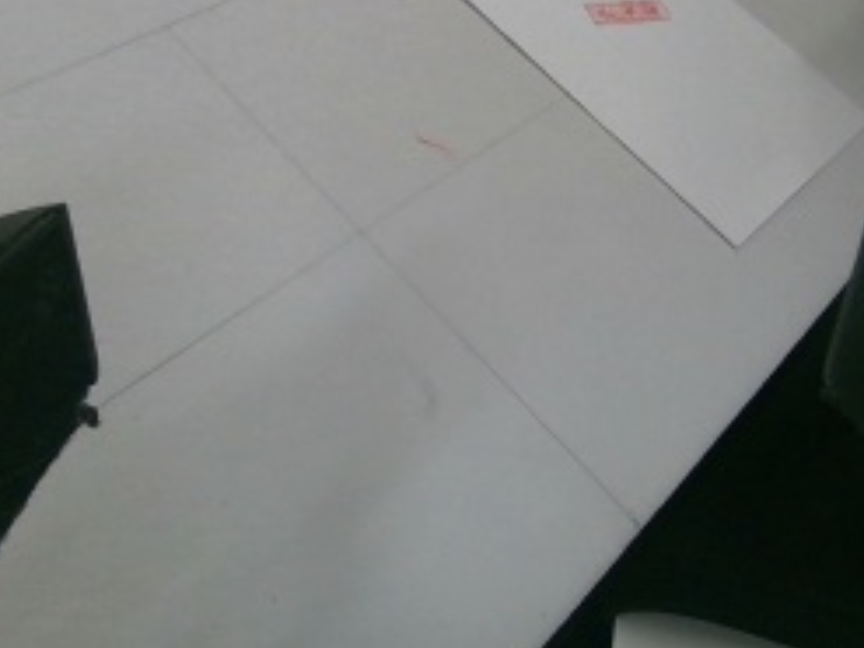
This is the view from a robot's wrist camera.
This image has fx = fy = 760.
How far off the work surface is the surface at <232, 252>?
0.0 cm

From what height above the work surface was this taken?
17.5 cm

